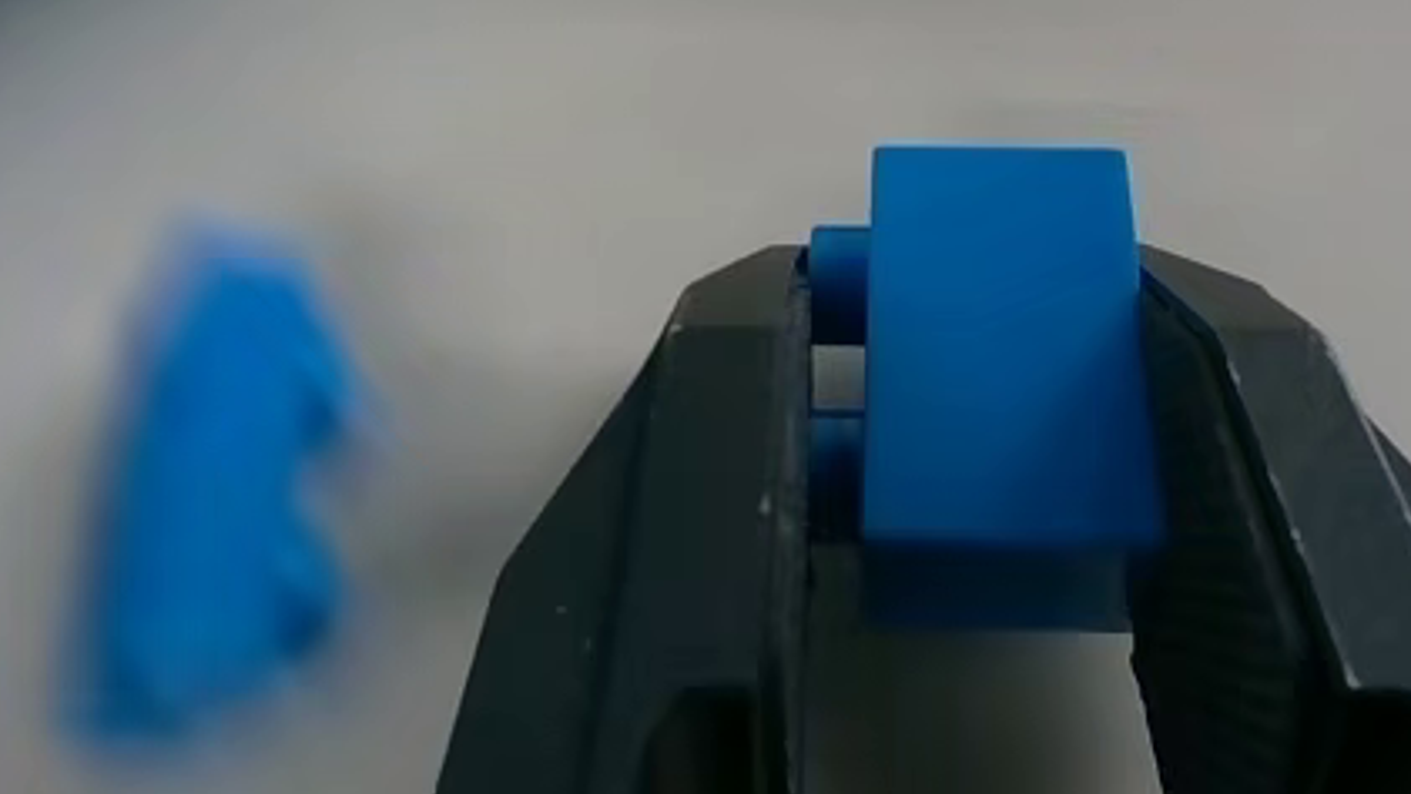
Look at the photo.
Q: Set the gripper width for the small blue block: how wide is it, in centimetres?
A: 1.7 cm
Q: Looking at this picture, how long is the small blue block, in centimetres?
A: 3.2 cm
